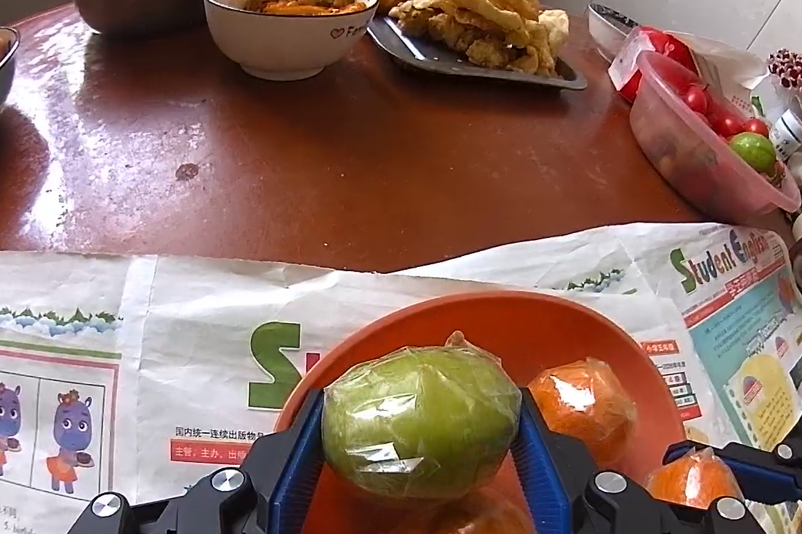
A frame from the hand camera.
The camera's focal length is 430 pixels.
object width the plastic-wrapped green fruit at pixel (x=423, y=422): 49 millimetres
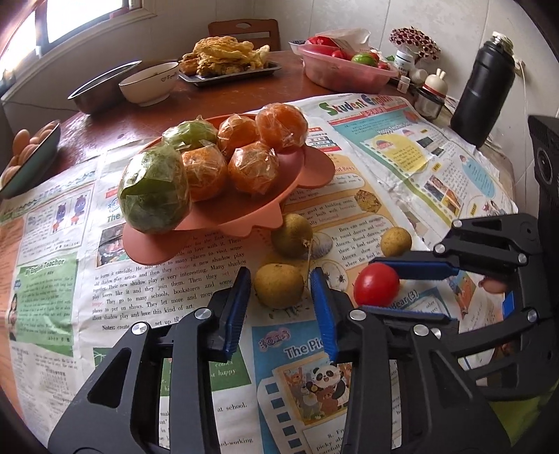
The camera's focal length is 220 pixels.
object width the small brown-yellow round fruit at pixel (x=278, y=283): 27 millimetres
